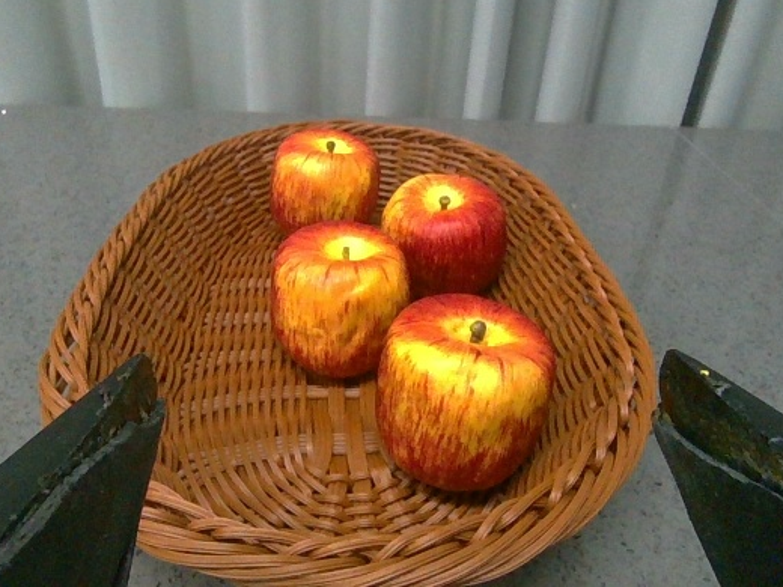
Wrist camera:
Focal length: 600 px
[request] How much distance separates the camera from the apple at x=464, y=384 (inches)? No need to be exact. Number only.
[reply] 8
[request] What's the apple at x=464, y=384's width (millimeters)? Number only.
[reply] 63
